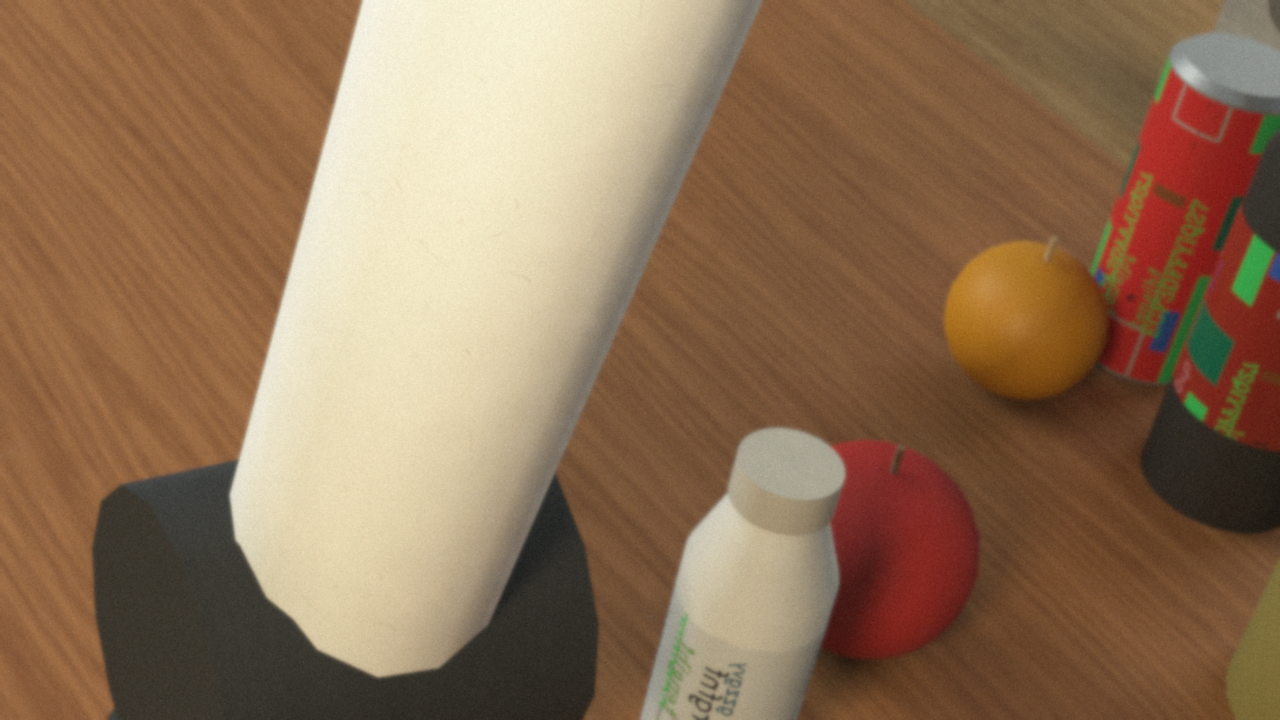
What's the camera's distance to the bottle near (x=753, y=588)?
24.6 inches

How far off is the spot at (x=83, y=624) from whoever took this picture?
27.4 inches

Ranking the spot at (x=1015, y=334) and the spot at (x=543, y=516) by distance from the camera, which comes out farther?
The spot at (x=1015, y=334)

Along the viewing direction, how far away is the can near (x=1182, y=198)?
33.4 inches

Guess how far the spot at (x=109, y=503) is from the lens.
22.6 inches

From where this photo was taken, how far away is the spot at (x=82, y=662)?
26.9 inches

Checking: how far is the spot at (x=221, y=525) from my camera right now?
21.4 inches

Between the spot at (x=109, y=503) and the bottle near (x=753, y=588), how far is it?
6.8 inches

